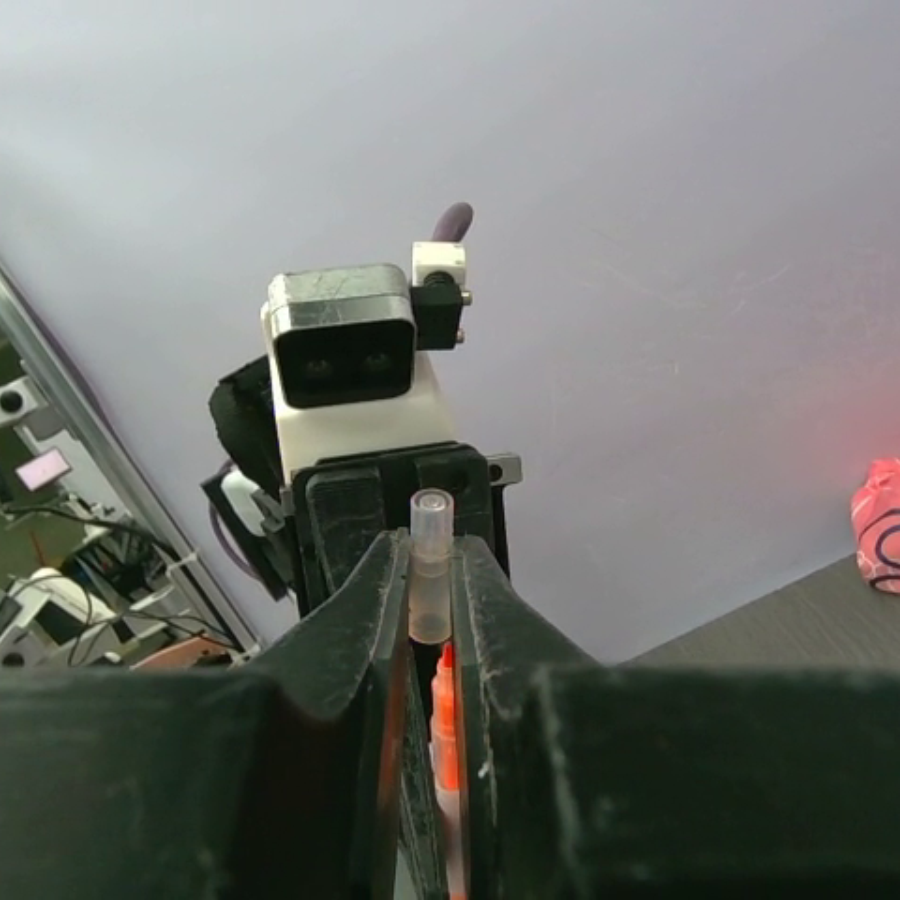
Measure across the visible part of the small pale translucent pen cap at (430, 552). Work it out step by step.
True size ~ 3.0 cm
Edge pixels: (429, 642), (432, 490)
Apparent size = sqrt((432 - 429)**2 + (642 - 490)**2) = 152 px
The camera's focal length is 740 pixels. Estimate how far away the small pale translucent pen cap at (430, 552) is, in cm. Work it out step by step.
Depth = focal length * true size / apparent size = 740 * 3.0 / 152 = 14.6 cm
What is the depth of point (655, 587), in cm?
86.5
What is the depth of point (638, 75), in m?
0.714
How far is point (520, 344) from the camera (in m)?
0.788
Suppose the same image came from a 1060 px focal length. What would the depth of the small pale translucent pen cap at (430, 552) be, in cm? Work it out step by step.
Depth = focal length * true size / apparent size = 1060 * 3.0 / 152 = 20.9 cm
